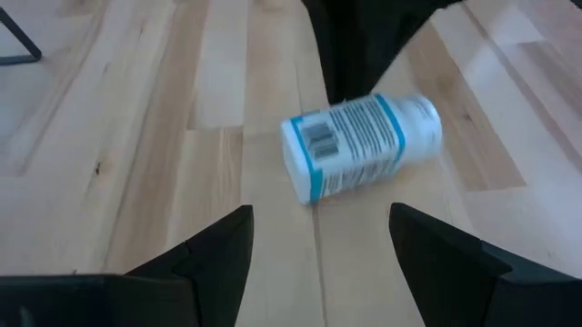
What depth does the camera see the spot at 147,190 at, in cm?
19.4cm
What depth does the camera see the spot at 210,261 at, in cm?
6.6cm
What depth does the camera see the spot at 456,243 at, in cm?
7.2cm
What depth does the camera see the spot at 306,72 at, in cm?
25.0cm
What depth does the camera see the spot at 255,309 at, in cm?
15.0cm
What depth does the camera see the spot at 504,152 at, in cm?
19.2cm
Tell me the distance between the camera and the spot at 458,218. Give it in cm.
16.9cm
